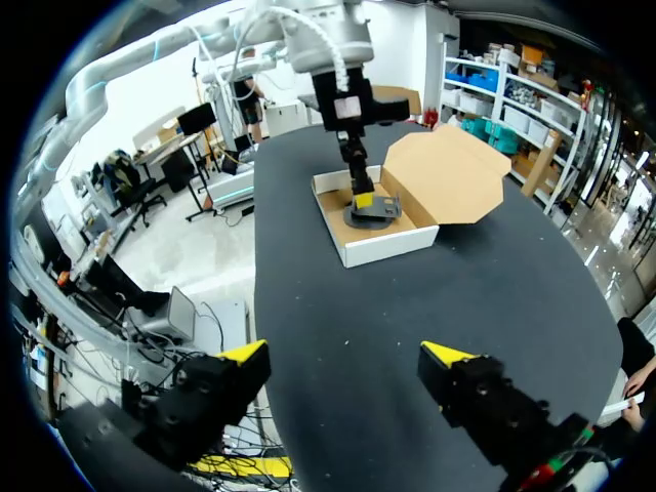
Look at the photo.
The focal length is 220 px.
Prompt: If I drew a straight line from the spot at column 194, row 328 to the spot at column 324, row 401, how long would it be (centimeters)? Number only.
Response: 106.3

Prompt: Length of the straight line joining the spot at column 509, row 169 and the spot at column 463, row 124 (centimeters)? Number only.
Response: 272.7

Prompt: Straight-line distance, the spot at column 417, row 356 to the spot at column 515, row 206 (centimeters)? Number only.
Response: 46.0

